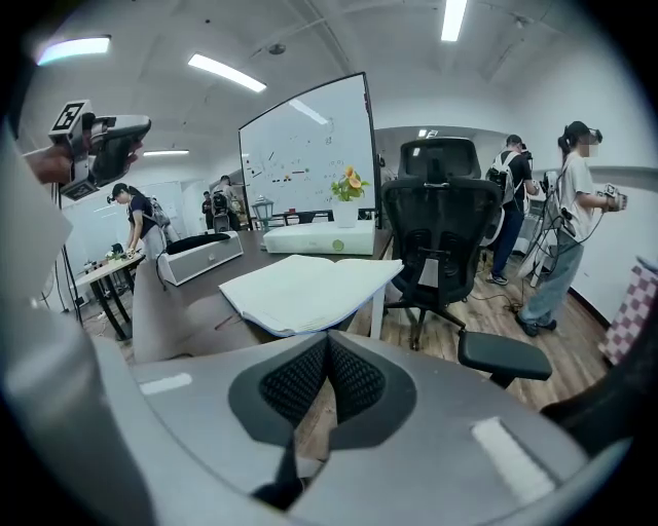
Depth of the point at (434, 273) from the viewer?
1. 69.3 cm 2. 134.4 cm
1
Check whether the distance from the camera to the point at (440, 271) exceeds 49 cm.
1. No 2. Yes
2
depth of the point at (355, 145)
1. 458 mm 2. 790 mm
2
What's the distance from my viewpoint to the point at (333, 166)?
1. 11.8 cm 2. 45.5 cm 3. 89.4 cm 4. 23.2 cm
3
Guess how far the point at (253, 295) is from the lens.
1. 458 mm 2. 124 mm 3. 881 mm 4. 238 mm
4
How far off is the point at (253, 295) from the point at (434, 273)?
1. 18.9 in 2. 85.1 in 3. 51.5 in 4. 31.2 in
4
